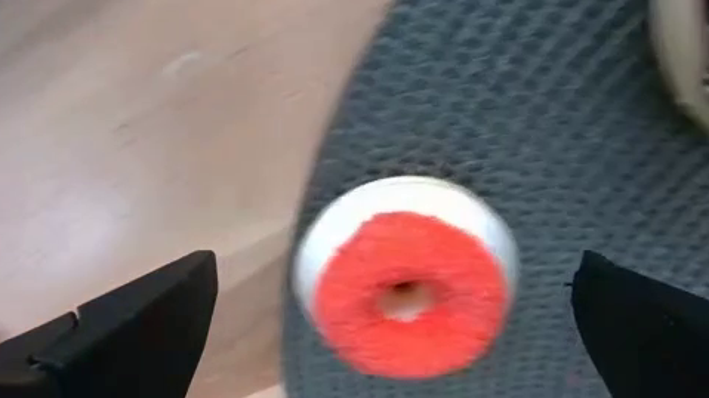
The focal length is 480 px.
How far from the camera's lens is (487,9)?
0.323 ft

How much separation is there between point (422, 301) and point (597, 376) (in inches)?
2.88

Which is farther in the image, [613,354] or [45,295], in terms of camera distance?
[45,295]

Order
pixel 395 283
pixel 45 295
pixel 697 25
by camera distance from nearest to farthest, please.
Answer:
pixel 697 25
pixel 395 283
pixel 45 295

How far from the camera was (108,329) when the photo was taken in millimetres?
68

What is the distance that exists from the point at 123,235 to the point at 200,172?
0.03 m

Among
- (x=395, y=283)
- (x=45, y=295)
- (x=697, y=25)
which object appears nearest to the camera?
(x=697, y=25)

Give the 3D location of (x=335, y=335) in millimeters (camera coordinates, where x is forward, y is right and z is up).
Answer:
(105, -4, -30)

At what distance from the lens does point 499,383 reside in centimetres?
14.1

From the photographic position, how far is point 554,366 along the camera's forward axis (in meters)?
0.14

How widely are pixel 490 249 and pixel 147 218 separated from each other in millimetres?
84

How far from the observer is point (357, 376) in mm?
140

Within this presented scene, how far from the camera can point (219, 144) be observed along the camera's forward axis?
0.11m

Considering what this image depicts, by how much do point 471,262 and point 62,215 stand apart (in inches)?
4.01

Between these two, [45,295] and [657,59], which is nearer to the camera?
[657,59]

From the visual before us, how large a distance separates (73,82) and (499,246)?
4.00 inches

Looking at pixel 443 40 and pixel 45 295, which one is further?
pixel 45 295

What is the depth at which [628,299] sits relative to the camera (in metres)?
0.09

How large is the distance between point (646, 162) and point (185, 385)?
0.367 ft

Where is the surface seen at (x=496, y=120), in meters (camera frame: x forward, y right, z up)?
(0.107, 0.032, 0.018)

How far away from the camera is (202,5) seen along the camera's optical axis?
3.98 inches

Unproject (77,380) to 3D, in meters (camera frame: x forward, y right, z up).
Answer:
(0.061, -0.035, -0.023)

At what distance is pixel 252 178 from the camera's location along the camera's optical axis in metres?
0.12
